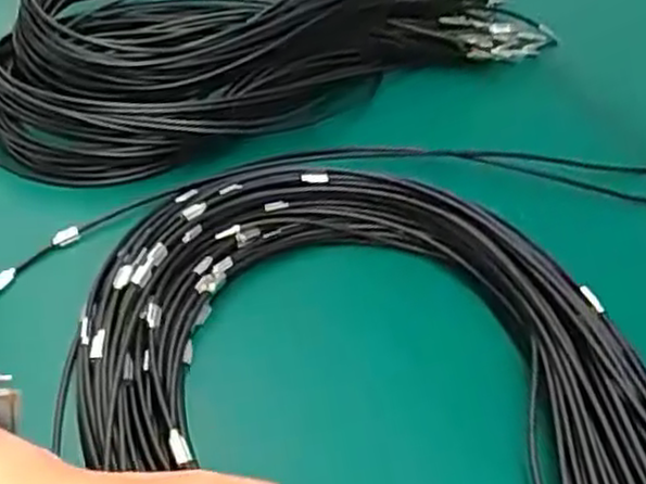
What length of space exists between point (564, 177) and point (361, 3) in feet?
0.69

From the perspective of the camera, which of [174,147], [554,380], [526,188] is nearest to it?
[554,380]

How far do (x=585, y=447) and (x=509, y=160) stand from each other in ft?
0.79

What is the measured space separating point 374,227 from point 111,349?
19.7cm

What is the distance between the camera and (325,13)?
605 mm

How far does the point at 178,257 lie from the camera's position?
44.9cm

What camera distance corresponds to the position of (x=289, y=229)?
1.639 ft

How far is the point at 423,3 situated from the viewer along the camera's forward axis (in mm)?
687

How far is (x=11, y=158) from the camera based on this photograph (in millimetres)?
521

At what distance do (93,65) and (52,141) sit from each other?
2.47 inches

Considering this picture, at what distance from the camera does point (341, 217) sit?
50.9 cm

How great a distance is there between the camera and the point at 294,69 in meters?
0.58

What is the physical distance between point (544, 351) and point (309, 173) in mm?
181

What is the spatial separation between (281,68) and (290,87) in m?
0.01

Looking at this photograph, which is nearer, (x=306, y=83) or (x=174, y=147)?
(x=174, y=147)

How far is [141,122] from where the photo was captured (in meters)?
0.52

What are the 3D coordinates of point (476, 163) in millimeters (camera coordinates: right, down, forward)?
(110, -58, 587)

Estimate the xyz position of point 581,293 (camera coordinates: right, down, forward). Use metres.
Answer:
(0.144, 0.029, 0.459)

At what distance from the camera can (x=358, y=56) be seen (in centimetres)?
64.5

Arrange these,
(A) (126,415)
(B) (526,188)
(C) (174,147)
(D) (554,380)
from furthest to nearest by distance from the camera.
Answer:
(B) (526,188), (C) (174,147), (D) (554,380), (A) (126,415)

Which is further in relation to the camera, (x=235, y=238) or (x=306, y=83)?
(x=306, y=83)

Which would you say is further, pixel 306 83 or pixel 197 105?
pixel 306 83

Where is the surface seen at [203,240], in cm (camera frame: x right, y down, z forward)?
(-7.3, -0.1, 46.7)
